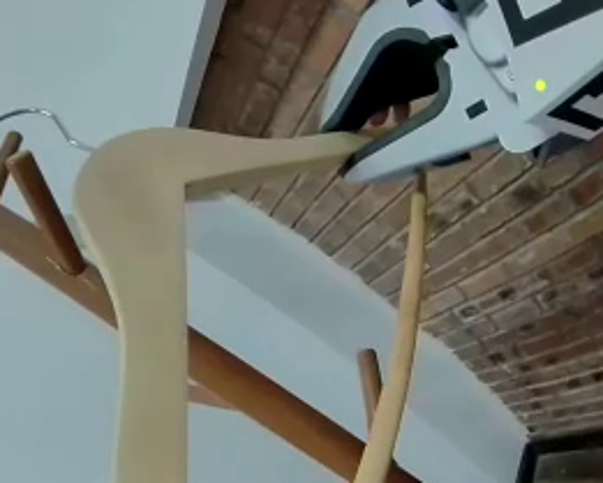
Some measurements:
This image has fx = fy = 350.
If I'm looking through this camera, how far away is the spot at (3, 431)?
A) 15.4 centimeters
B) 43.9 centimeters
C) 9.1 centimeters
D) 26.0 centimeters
B) 43.9 centimeters
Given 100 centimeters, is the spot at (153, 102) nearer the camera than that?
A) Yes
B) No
A) Yes
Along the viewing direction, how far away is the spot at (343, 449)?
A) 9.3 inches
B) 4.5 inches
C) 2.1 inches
A) 9.3 inches
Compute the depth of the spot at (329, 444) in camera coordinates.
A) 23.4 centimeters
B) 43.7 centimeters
A) 23.4 centimeters
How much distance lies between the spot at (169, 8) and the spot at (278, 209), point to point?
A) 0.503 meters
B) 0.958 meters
A) 0.503 meters
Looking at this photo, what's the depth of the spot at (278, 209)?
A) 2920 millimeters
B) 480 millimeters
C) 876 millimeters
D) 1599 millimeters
C) 876 millimeters
